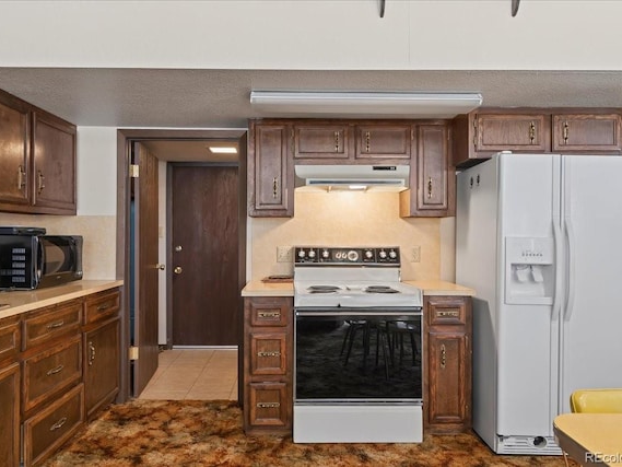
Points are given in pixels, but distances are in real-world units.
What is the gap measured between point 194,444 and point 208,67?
213 centimetres

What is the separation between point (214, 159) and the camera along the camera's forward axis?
4562mm

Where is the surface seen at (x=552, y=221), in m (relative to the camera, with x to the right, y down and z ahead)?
(1.37, -0.07, 2.55)

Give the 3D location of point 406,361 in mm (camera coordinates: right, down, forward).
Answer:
(571, 768, 2698)

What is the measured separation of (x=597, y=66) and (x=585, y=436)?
1911mm

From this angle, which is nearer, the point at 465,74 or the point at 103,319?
the point at 465,74

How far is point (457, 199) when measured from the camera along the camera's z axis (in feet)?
10.6

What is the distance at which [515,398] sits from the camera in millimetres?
2547

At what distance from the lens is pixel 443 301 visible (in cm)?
280

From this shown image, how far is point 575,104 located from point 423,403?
2083 millimetres

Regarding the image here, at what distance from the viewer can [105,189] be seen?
3.33m

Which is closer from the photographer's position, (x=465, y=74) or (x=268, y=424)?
(x=465, y=74)

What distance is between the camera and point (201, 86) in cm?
246

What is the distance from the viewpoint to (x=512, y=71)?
7.46ft

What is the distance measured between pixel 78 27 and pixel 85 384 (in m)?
2.02

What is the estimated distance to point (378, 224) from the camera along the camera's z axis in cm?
344

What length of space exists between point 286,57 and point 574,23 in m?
1.45

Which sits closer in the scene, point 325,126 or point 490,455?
point 490,455

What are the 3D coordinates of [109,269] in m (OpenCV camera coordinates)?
(-1.49, 0.27, 3.32)

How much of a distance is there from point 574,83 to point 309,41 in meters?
1.46

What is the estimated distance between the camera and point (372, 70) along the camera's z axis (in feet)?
7.34
